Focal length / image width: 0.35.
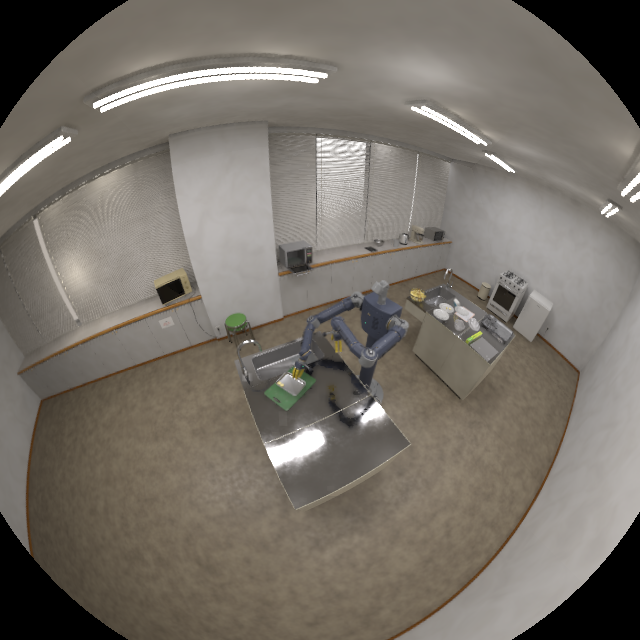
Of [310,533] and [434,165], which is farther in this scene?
[434,165]

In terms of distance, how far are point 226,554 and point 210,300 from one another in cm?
307.7

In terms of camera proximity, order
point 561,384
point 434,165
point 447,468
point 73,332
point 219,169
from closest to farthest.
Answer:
point 447,468, point 219,169, point 73,332, point 561,384, point 434,165

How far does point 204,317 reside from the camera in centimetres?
301.0

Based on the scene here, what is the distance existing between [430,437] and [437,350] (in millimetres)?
1100

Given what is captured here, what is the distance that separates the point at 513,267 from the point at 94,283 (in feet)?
25.433

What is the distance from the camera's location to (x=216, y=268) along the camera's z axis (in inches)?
105.47

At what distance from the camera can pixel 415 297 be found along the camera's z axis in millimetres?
2671

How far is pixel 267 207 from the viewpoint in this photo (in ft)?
8.342

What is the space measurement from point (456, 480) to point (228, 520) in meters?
2.345

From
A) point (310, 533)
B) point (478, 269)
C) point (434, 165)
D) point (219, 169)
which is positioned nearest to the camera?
point (310, 533)

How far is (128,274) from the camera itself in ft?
7.845

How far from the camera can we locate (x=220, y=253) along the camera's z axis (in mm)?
2594

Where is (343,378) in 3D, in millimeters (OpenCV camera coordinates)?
(200, 498, 1864)

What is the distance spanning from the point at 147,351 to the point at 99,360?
3.161ft

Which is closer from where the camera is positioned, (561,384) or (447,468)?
(447,468)

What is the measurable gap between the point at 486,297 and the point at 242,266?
5.134 metres

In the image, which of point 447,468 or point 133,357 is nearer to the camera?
point 447,468

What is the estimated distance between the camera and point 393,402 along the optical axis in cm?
251.0

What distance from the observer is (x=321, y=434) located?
146.9cm

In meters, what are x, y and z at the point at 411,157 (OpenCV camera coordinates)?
(1.836, -3.260, 3.425)

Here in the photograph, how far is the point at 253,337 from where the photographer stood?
3.215 meters

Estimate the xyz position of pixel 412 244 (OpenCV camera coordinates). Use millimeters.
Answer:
(1980, -1616, 4350)
